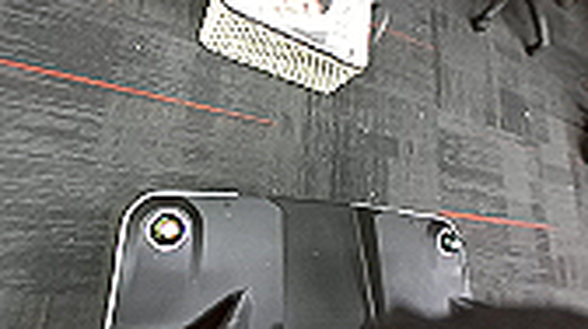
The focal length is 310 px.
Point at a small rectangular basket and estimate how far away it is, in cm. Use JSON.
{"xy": [236, 36], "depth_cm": 72.6}
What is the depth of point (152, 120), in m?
0.702
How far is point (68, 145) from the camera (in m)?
0.622
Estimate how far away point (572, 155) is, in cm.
152.0
